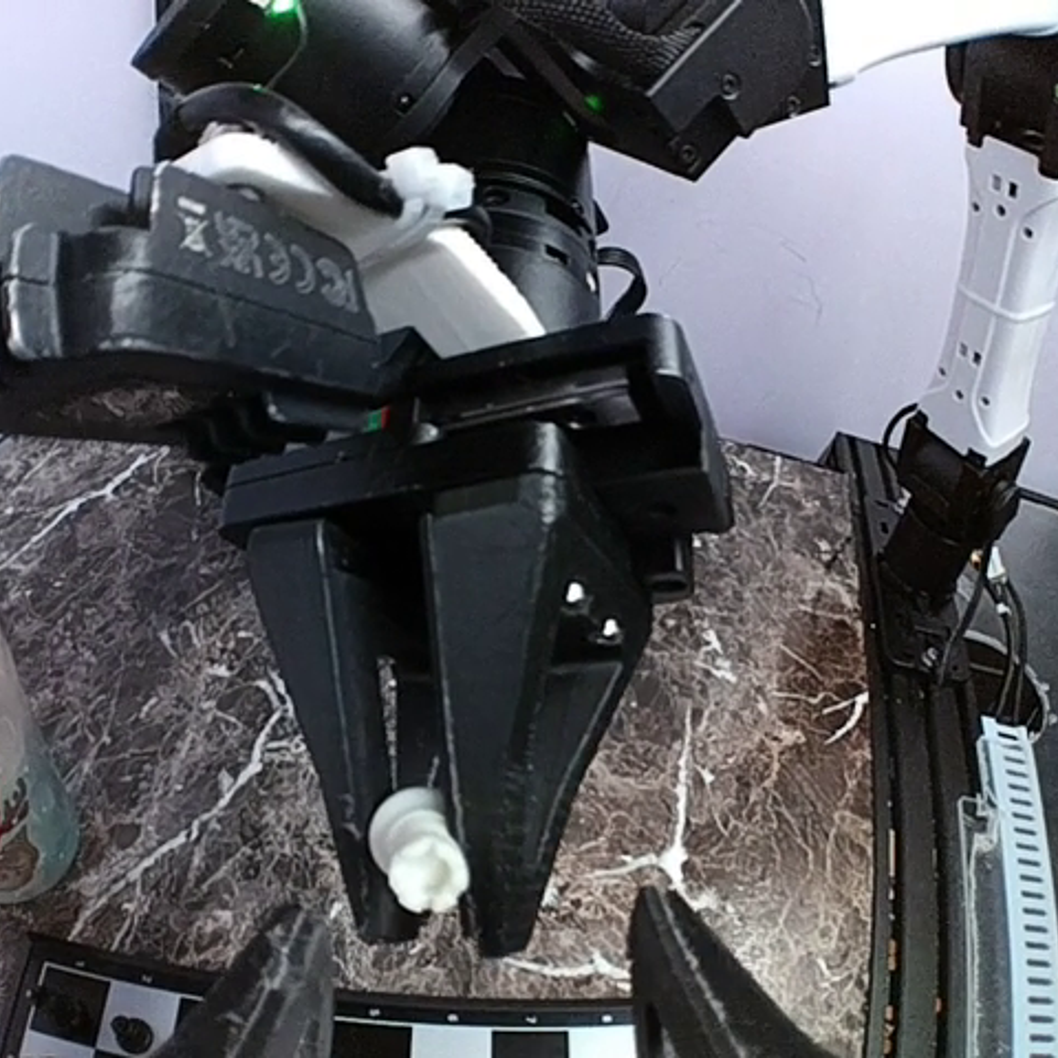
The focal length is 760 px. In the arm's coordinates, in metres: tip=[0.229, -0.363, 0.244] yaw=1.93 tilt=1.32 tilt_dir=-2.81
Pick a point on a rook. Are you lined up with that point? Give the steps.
Rook: at (417, 849)
Where the gripper would land if it went straight down: below the image
Offset right in the image ≈ -0.009 m
Offset up in the image ≈ 0.013 m
Image right, in the arm's axes = (cos(yaw), sin(yaw)) = (cos(1.93), sin(1.93)) = (-0.352, 0.936)
Image up, in the arm's axes = (-sin(yaw), cos(yaw)) = (-0.936, -0.352)
Move = offset right * image right + offset up * image up = -0.009 * (-0.352, 0.936) + 0.013 * (-0.936, -0.352) = (-0.009, -0.013) m
Target = tip + move = (0.229, -0.363) + (-0.009, -0.013) = (0.220, -0.376) m
Distance to move = sqrt((-0.009)^2 + (-0.013)^2) = 0.016 m
Lined up (within 0.02 m)? 0.016 < 0.02, so yes
